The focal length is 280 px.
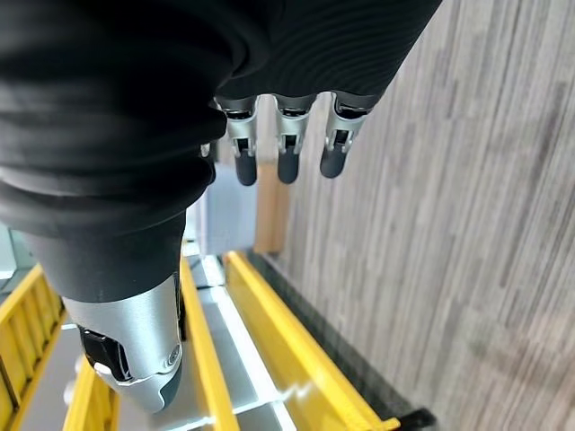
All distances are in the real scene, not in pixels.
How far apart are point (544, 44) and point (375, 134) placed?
0.367m

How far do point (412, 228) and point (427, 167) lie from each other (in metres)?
0.150

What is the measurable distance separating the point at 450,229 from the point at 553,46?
0.345 metres

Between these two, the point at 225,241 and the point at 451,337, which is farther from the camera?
the point at 225,241

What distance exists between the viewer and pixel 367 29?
70 millimetres

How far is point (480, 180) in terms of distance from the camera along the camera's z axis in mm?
548

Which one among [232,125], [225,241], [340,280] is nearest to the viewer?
[232,125]

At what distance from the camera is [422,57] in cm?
61.9

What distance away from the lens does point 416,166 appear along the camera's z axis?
67.1 centimetres

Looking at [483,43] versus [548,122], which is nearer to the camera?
[548,122]

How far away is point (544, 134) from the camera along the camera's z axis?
45.1 centimetres

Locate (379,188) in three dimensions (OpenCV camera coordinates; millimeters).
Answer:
(290, -113, 779)

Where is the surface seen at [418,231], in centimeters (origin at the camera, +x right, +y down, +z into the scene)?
(35.0, 0.5, 68.9)

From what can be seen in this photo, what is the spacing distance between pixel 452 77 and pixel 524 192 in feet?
0.868

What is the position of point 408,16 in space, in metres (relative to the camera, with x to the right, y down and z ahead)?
(0.032, -0.051, 0.068)

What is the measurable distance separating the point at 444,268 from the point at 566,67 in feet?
1.327

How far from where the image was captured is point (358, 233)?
2.880 feet

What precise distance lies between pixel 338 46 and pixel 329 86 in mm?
17

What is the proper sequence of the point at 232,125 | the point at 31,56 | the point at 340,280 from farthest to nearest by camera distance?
the point at 340,280 > the point at 232,125 > the point at 31,56

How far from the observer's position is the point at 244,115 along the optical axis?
0.142m

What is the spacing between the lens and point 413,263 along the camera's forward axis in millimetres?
713

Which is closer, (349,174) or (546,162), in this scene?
(546,162)

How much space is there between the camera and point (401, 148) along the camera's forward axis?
70.2 cm
